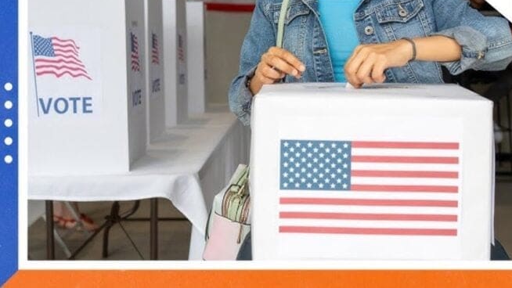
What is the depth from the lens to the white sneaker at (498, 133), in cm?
568.4
